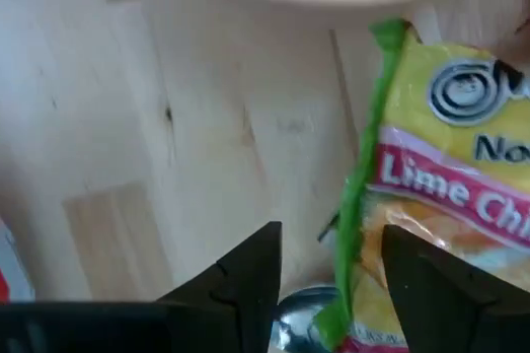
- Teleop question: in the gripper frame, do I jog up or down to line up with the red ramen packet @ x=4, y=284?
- down
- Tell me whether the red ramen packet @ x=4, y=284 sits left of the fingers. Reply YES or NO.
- YES
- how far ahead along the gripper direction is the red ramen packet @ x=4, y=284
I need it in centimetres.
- 0.6 cm
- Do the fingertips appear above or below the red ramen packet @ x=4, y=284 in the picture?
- above
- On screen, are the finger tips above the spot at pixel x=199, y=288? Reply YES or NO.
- YES
